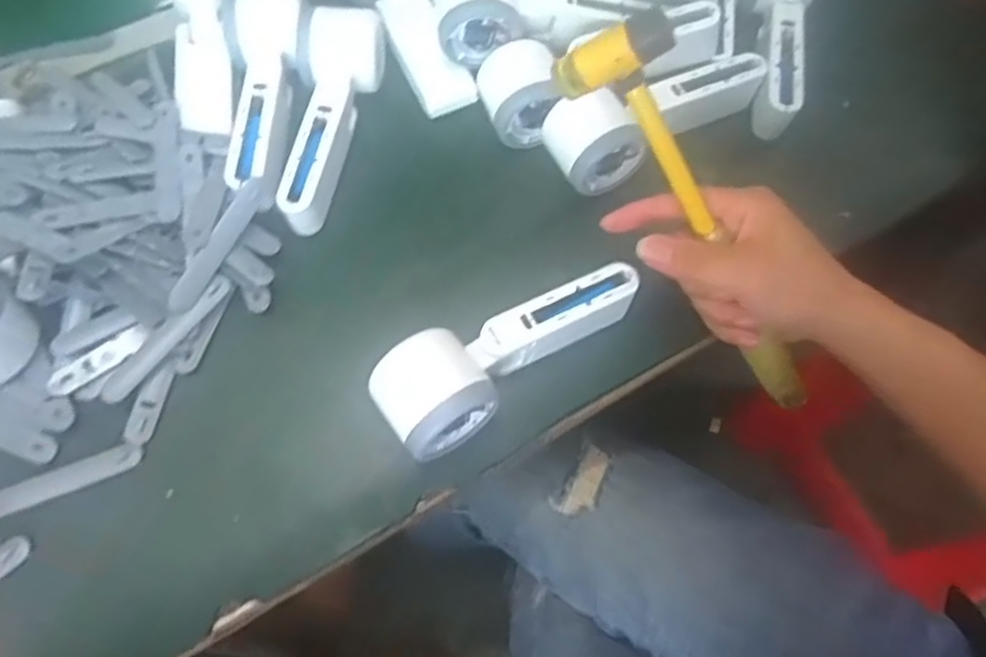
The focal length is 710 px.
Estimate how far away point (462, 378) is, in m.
0.395
